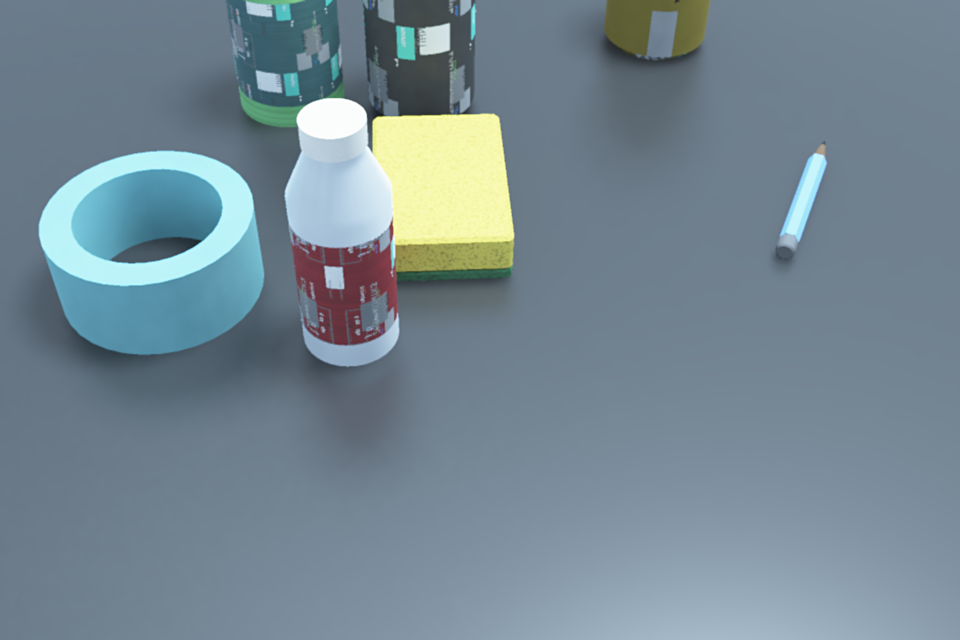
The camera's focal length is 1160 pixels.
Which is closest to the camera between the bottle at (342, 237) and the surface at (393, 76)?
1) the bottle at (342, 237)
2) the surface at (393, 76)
1)

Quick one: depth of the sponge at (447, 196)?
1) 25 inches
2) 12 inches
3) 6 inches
1)

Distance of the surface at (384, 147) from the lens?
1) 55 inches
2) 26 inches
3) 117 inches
2)

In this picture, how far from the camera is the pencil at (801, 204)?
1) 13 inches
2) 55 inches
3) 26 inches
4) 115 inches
3)

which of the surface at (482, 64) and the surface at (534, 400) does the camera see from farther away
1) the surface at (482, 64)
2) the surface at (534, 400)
1)

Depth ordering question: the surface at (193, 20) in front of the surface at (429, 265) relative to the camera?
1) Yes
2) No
2)

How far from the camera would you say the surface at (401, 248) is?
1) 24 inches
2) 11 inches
1)

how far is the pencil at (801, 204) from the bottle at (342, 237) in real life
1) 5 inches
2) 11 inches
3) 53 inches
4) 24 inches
2)

